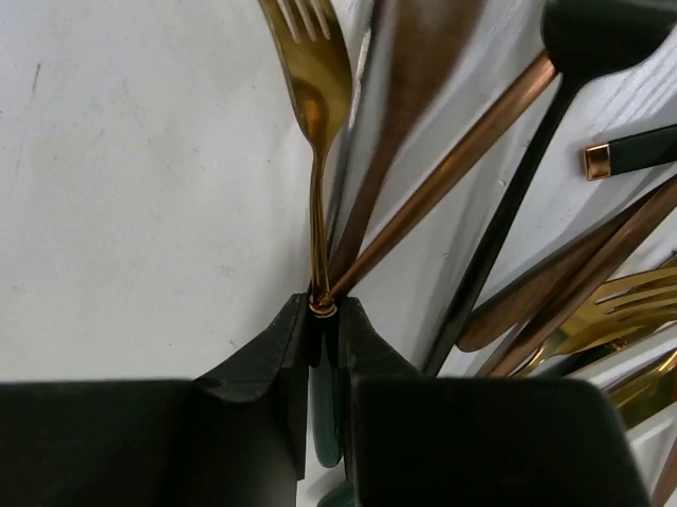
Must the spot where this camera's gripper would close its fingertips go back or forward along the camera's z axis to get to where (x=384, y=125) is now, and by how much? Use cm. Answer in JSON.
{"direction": "back", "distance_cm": 2.3}

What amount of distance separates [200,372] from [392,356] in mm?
119

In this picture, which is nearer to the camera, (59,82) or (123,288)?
(59,82)

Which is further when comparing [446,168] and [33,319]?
[33,319]

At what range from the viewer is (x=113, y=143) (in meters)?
0.139

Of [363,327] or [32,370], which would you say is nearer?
[363,327]

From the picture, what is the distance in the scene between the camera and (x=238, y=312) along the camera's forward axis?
0.163m

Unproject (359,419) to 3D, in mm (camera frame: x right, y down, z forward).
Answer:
(2, 16, 40)

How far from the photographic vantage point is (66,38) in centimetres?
12.6

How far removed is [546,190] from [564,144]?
1.5 centimetres

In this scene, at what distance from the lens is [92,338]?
0.178m

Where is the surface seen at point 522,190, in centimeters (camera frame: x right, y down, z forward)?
(5.5, -2.1, 12.7)

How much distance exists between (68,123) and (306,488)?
0.616 feet

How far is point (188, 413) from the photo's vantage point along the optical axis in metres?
0.042

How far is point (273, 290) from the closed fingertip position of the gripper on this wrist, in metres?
0.022

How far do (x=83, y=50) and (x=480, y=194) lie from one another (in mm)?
133

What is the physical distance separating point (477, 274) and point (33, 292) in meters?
0.178

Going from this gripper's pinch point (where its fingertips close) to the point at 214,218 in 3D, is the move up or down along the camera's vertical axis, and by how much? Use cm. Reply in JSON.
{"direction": "up", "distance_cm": 3.1}

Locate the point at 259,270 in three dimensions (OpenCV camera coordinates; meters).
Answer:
(-0.030, 0.004, 0.154)

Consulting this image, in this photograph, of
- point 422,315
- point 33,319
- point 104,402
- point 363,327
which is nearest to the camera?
point 104,402

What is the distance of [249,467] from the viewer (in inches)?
2.38

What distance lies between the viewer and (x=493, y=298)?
5.79 inches

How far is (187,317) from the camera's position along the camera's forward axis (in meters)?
0.167

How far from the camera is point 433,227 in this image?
139 mm

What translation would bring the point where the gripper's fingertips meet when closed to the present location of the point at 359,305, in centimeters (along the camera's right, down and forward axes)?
(1.1, -0.2, -1.9)

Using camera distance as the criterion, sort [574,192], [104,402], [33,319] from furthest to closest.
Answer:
1. [33,319]
2. [574,192]
3. [104,402]

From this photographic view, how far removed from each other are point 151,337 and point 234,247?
6.0 cm
